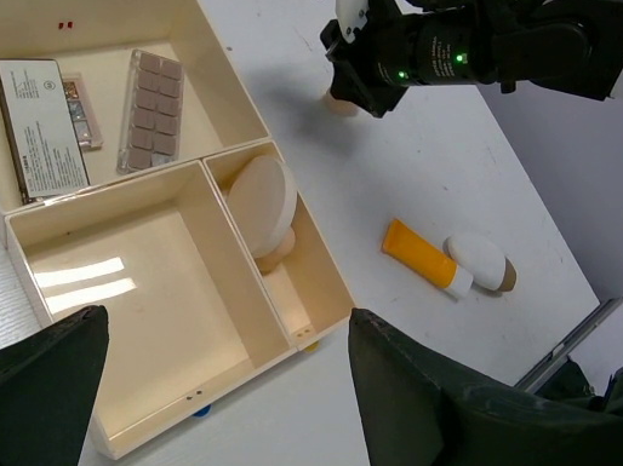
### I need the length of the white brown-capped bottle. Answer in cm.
7.9

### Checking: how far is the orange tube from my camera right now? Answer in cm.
52.5

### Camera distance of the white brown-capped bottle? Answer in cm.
55.4

